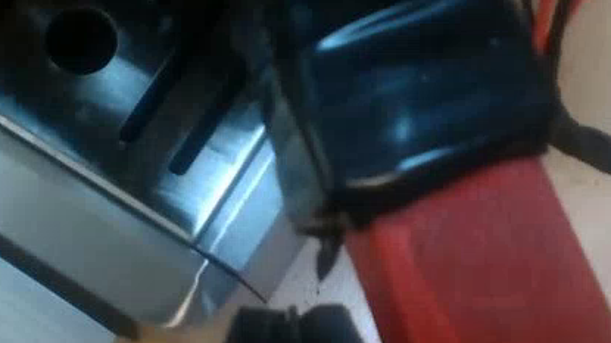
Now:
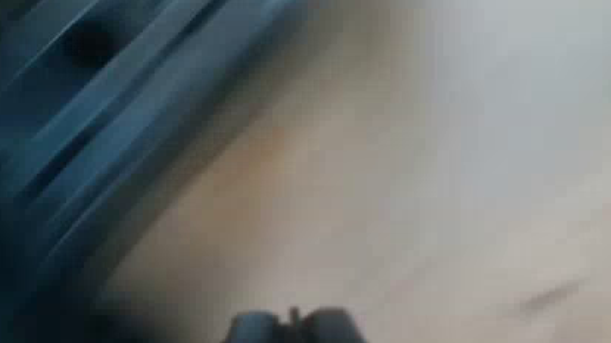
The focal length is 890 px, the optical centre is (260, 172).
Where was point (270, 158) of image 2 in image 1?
out of view
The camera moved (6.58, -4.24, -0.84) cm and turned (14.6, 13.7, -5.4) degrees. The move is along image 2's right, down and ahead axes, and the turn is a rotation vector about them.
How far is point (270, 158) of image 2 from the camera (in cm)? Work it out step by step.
Match in image 1: out of view, so can't triangulate
Estimated depth ≈ 38.0 cm
